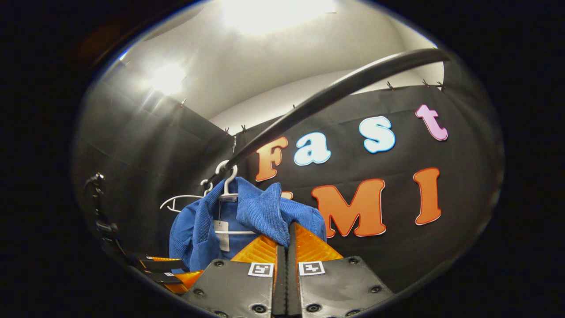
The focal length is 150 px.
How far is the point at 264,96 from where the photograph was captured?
213.8cm

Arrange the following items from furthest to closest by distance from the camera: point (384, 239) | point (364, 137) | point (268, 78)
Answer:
point (268, 78), point (364, 137), point (384, 239)

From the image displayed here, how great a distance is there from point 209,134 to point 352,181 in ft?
3.875

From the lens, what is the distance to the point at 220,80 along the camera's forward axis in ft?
6.114

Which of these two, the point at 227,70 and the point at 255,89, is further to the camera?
the point at 255,89

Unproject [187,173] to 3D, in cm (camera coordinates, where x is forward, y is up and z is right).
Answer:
(90.3, -9.7, -74.1)

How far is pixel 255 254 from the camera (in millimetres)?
82

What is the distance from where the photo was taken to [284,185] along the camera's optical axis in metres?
0.856

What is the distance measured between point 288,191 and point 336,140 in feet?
1.461

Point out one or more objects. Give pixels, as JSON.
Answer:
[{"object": "rail", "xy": [335, 95]}, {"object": "price tag", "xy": [222, 236]}, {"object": "jacket", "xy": [260, 212]}, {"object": "empty hanger", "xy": [181, 201]}, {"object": "hanger hook", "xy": [226, 175]}]

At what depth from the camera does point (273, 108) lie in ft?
6.061

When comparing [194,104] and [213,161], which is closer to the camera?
[213,161]

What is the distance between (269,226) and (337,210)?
0.610 metres

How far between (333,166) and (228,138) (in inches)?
39.39

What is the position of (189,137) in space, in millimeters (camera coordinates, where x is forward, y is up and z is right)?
(976, 239, -792)

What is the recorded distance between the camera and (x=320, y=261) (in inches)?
2.59

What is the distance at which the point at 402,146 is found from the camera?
52.4 cm

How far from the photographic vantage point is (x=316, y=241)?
96 mm
